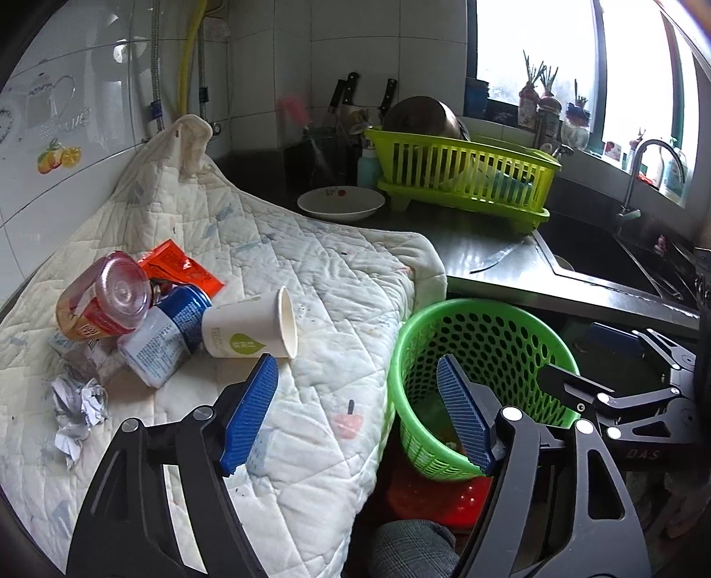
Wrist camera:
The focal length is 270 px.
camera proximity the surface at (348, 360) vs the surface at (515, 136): The surface at (348, 360)
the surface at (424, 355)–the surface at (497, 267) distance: 0.191 metres
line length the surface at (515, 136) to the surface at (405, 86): 0.366 metres
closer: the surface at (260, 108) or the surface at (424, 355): The surface at (424, 355)
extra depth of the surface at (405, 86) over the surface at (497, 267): 0.229 metres
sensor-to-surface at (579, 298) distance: 0.358 metres
